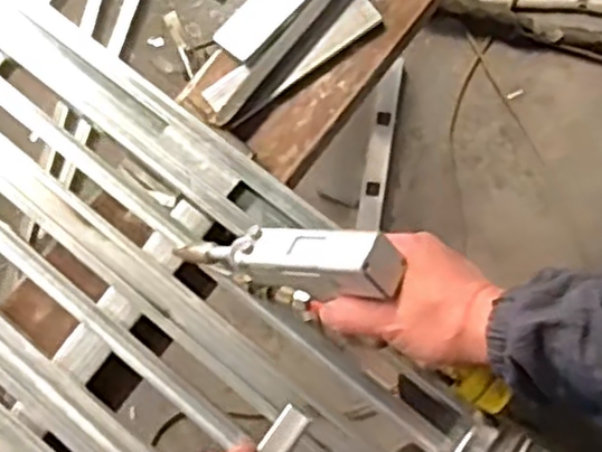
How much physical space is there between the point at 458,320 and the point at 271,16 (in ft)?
1.323

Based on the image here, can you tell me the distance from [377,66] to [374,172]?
64.4 centimetres

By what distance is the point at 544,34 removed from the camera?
4.798ft

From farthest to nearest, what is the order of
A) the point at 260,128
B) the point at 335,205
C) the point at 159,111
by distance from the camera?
the point at 335,205 → the point at 260,128 → the point at 159,111

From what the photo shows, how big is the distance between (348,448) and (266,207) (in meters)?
0.209

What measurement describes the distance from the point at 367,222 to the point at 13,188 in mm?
771

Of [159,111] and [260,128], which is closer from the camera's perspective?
[159,111]

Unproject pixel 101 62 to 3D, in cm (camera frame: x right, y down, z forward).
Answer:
(-18.3, -15.0, 71.7)

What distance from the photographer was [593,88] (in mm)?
1451

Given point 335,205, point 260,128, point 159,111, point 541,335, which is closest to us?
point 541,335

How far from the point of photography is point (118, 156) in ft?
2.556

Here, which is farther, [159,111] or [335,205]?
[335,205]

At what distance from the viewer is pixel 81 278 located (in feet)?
2.443

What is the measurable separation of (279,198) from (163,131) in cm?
12.0

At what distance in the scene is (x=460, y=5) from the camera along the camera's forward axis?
1450 mm

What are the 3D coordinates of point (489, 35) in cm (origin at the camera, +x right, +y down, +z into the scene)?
(35.6, -35.9, 146.2)

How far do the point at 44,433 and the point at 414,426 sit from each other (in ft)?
1.027

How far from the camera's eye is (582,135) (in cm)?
143.3

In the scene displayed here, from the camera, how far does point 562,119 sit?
1.450 meters

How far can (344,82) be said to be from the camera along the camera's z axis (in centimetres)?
80.0

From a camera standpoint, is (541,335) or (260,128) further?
(260,128)

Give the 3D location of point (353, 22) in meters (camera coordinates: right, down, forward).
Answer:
(0.054, -0.210, 0.801)

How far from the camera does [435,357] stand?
0.544 metres
